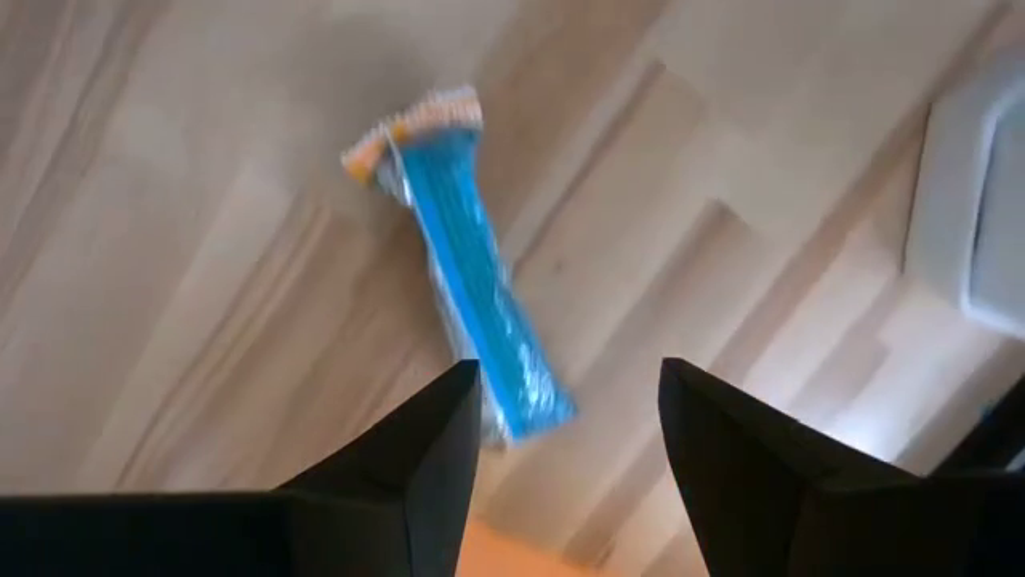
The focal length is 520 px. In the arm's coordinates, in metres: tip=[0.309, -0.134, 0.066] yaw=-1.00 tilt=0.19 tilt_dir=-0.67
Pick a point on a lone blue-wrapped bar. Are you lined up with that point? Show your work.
Lone blue-wrapped bar: pixel (473, 327)
Spot straight below the gripper: (519, 293)
Offset right in the picture: about -0.016 m
Offset up in the picture: about -0.008 m
Picture right, in the arm's axes = (cos(yaw), sin(yaw)) = (cos(-1.00), sin(-1.00)) = (0.540, -0.841)
Picture up, in the arm's axes = (-sin(yaw), cos(yaw)) = (0.841, 0.540)
Move = offset right * picture right + offset up * picture up = -0.016 * (0.540, -0.841) + (-0.008) * (0.841, 0.540) = (-0.015, 0.009) m
Goal = tip + move = (0.309, -0.134) + (-0.015, 0.009) = (0.294, -0.125) m
Length of the move = sqrt((-0.015)^2 + 0.009^2) = 0.017 m
Lined up (within 0.02 m)? 0.017 < 0.02, so yes
